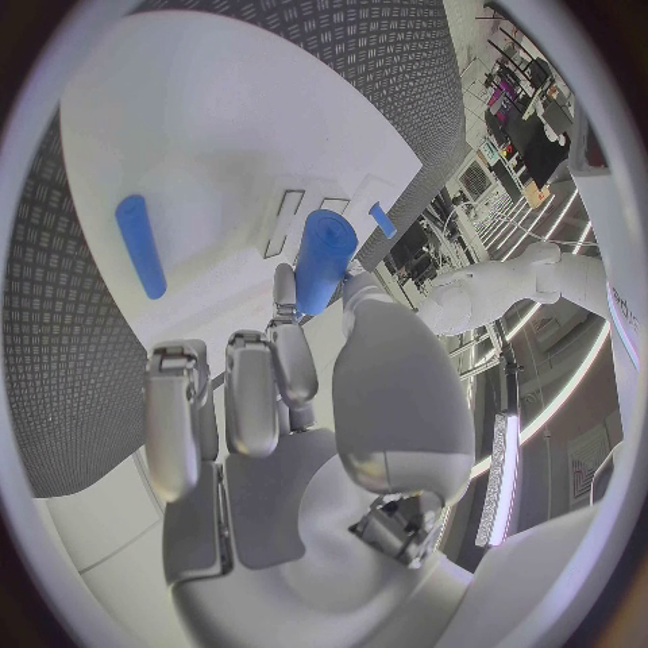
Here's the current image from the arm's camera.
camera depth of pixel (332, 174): 14.0 cm.
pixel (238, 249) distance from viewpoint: 13.5 cm.
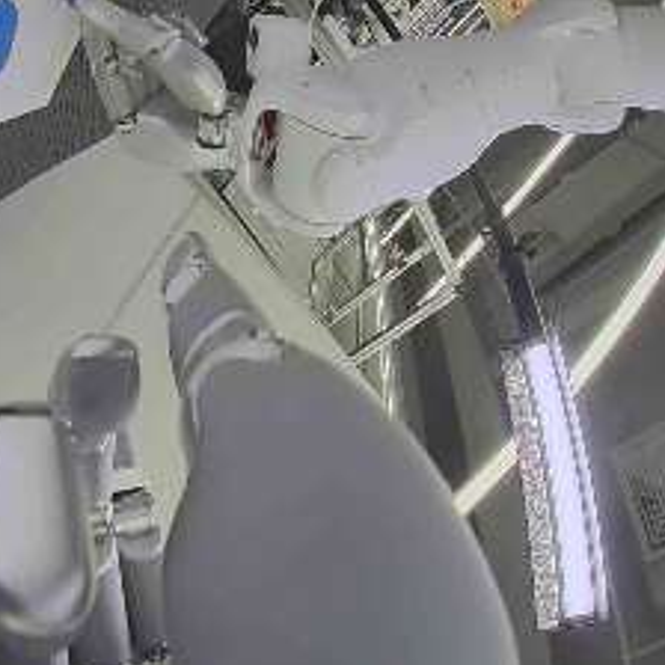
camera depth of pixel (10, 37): 17.8 cm.
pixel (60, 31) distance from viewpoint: 25.5 cm.
